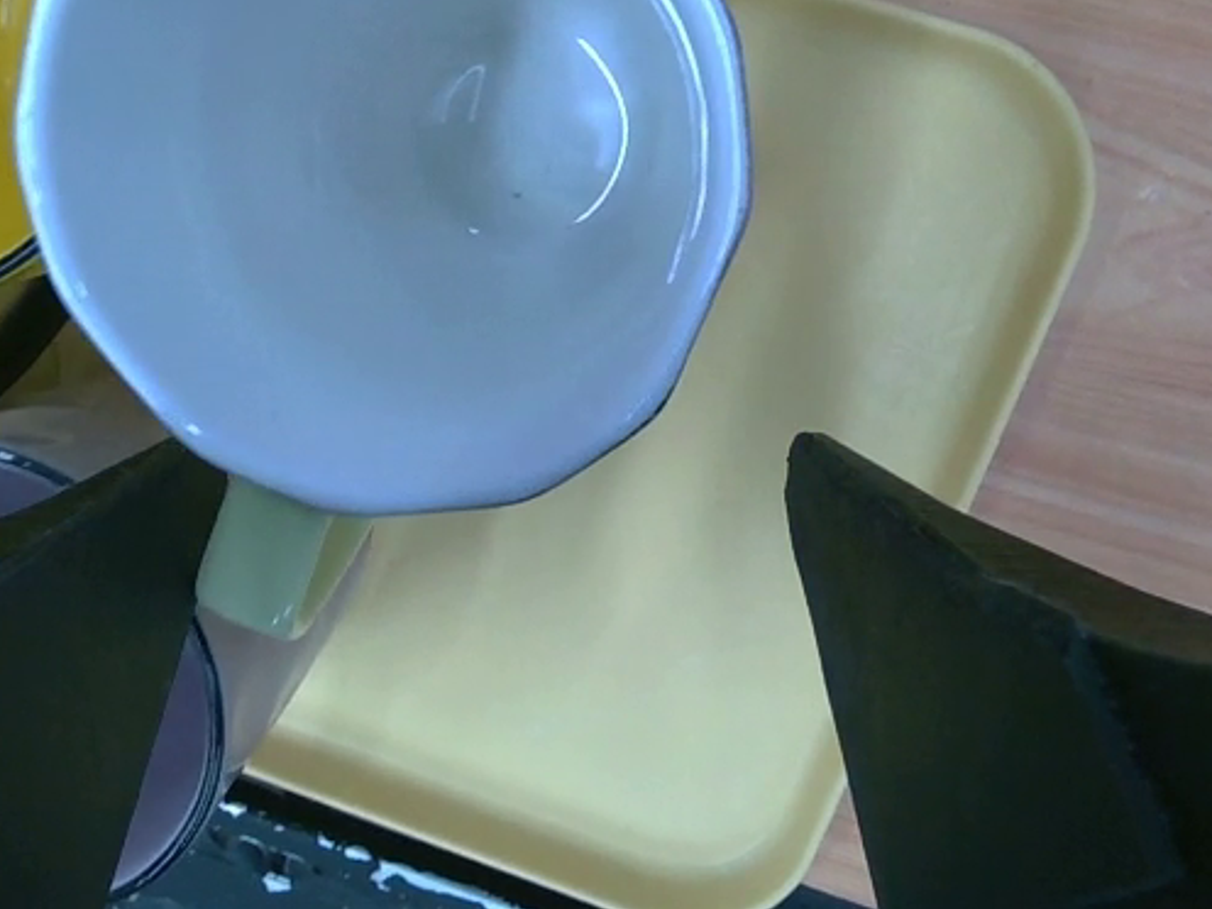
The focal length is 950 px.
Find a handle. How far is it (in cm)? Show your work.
Position in the image: (274, 560)
Opposite edges: (212, 541), (337, 583)
Size in the image = √((337 − 212)² + (583 − 541)²) = 132 px
Actual size ≈ 1.9 cm
Distance = focal length × actual size ÷ size in the image = 950 × 1.9 ÷ 132 = 13.7 cm
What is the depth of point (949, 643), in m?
0.09
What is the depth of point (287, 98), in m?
0.13
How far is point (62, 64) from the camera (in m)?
0.11
